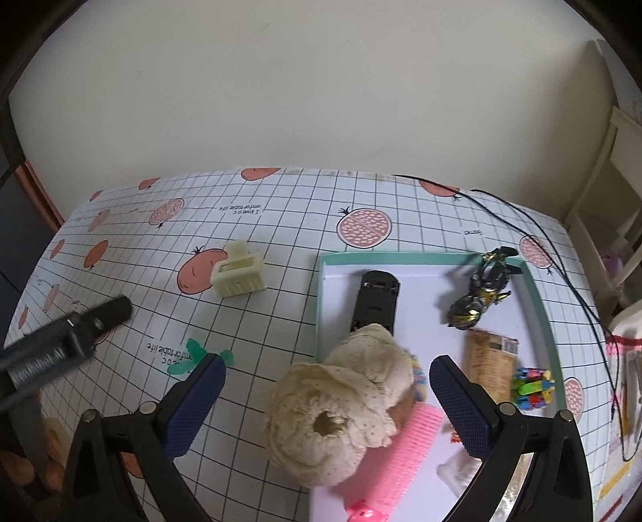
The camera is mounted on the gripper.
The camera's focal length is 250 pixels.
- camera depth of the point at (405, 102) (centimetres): 30
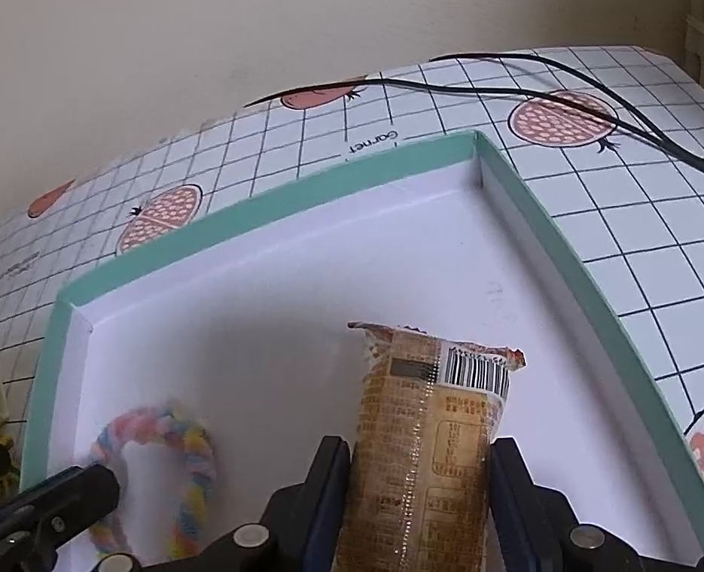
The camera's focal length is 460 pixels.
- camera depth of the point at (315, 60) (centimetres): 39
